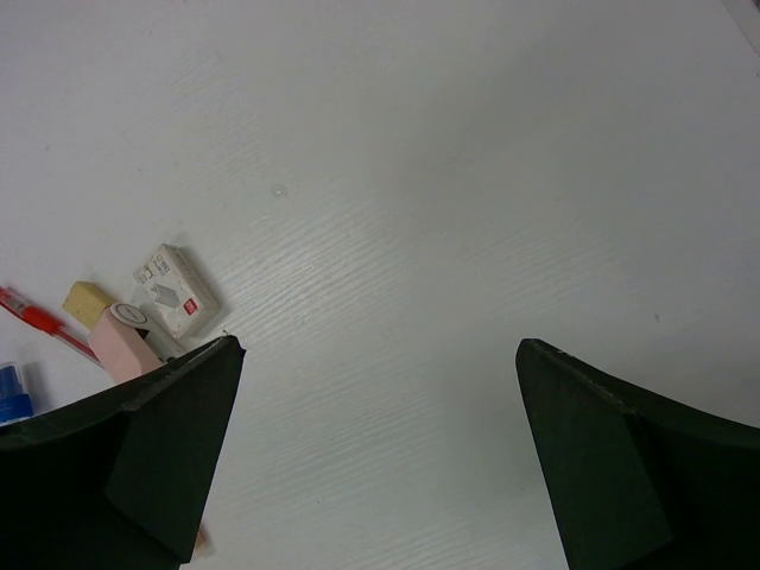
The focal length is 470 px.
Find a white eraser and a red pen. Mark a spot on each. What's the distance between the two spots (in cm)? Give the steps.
White eraser: pixel (185, 305), depth ≈ 28.6 cm
Red pen: pixel (32, 315), depth ≈ 32.7 cm
Gap in the image plane ≈ 12.7 cm
Depth gap = 32.7 - 28.6 = 4.1 cm
Straight-line distance = √(gap in the image plane² + depth gap²) = √(12.7² + 4.1²) = 13.3 cm
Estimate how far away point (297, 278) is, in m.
0.285
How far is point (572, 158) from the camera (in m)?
0.248
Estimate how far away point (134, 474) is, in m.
0.088
